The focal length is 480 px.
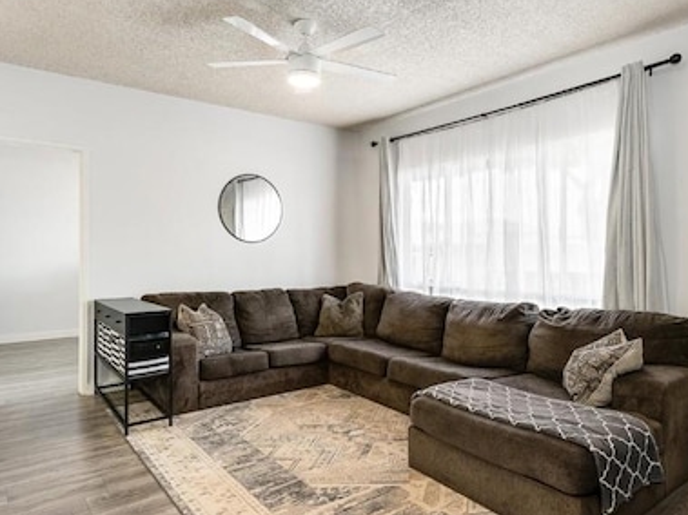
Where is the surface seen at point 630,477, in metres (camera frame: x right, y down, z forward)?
(1.21, 0.93, 2.01)

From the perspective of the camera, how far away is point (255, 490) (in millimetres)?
2543

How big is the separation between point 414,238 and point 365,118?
1.50 m

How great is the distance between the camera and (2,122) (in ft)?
12.9

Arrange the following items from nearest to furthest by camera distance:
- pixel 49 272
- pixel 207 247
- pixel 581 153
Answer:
pixel 581 153
pixel 207 247
pixel 49 272

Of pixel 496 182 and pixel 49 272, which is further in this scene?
pixel 49 272

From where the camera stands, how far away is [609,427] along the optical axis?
2092 millimetres

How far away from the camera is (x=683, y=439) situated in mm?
2453

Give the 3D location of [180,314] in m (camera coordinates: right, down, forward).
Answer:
(-1.34, 0.47, 4.07)

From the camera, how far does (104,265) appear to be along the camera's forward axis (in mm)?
4344

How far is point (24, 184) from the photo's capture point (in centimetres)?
676

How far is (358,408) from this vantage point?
12.4 feet

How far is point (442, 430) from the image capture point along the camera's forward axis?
8.22ft

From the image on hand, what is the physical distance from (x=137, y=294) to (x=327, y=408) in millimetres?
2098

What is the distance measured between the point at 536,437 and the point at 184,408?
2625 mm

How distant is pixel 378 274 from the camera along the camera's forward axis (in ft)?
17.5

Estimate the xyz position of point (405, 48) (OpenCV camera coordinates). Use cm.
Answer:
(45, -150, 341)

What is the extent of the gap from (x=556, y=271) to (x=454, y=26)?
1945mm

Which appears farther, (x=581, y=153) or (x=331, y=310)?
(x=331, y=310)

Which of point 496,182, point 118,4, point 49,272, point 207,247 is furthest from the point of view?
point 49,272

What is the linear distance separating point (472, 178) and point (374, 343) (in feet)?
5.72

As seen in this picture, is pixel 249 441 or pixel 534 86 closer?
pixel 249 441

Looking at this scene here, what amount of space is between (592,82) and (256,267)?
3588 mm
